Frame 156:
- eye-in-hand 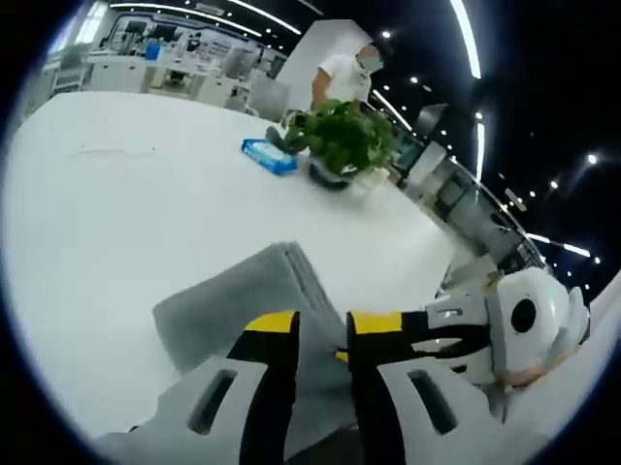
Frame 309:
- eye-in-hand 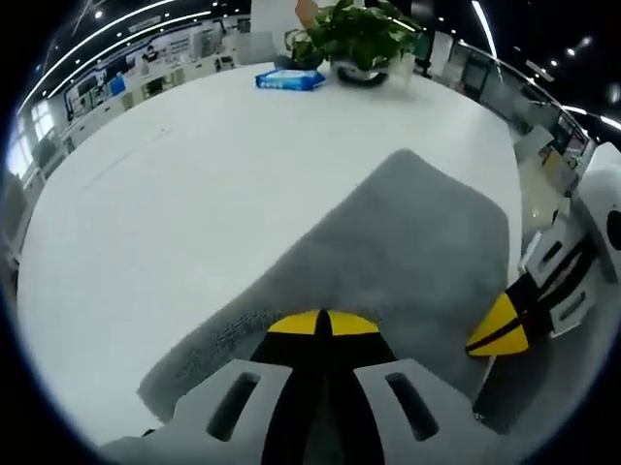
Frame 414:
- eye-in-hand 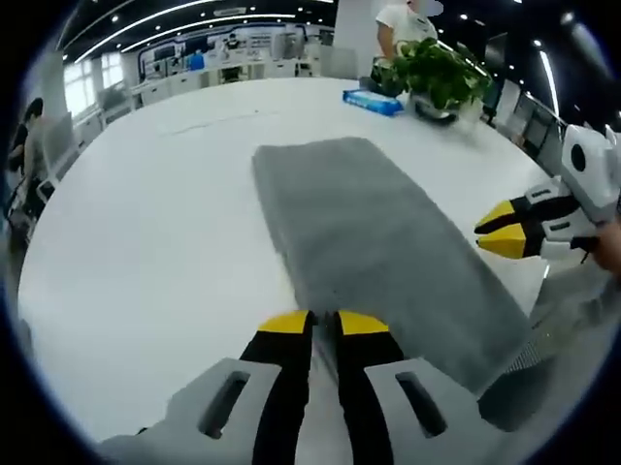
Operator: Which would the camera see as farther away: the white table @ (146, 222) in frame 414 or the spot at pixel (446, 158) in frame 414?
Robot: The spot at pixel (446, 158) in frame 414.
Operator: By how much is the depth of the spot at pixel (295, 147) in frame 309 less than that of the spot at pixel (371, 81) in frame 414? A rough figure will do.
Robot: 29 cm.
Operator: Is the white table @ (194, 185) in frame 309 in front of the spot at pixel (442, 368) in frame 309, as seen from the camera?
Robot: No.
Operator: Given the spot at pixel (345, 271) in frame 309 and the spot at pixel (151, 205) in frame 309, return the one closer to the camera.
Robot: The spot at pixel (345, 271) in frame 309.
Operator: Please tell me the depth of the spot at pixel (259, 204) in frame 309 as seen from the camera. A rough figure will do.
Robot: 19 cm.
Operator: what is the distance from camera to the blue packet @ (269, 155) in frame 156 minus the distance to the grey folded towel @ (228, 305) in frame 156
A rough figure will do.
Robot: 39 cm.
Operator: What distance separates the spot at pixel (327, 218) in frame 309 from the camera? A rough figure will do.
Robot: 17 cm.
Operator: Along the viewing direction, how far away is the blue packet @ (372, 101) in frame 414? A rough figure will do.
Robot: 49 cm.
